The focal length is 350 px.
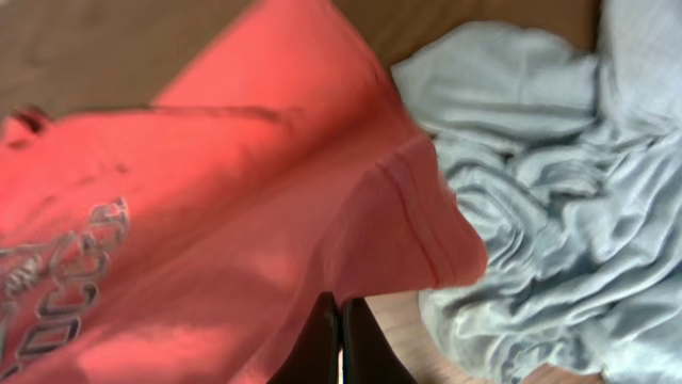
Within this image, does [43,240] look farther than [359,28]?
Yes

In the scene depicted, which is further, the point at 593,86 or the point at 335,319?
the point at 593,86

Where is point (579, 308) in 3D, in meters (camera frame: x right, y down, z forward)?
(0.206, 0.101, 0.293)

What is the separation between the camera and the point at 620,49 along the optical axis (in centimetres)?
30.2

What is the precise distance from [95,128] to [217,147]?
17.2cm

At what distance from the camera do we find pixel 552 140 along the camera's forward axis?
32.7 centimetres

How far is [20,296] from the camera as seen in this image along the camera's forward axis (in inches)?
16.68

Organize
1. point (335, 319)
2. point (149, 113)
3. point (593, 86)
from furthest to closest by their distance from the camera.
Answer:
point (149, 113) > point (593, 86) > point (335, 319)

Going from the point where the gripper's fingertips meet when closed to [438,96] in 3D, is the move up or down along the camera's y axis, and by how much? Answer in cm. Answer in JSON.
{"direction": "up", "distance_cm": 13.1}

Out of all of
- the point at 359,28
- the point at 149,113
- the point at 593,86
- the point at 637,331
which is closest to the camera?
the point at 637,331

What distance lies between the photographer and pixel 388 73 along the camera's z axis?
368 millimetres

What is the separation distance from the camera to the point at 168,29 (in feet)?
1.38

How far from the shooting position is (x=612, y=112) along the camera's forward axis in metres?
0.30

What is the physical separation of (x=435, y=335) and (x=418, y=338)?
0.02 metres

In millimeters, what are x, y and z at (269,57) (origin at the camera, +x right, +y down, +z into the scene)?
(-79, -153, 395)

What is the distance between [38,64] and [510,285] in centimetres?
63.0

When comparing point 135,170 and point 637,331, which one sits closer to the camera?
point 637,331

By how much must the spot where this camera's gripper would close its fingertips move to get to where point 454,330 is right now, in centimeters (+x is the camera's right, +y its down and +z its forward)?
(11.2, 9.9, 23.6)

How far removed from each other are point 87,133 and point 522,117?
51.0 centimetres

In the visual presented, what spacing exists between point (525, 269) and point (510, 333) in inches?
2.47

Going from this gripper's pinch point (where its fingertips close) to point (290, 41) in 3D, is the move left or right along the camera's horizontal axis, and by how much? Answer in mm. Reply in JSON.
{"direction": "left", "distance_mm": 53}

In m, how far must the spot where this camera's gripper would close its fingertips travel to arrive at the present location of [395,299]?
0.28

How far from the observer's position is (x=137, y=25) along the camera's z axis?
428mm

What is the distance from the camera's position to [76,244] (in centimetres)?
43.1

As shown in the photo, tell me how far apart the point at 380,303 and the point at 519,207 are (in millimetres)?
166

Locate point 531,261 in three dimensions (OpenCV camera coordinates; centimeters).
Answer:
(18.0, 6.6, 32.0)

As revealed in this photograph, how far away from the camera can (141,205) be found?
1.390 ft
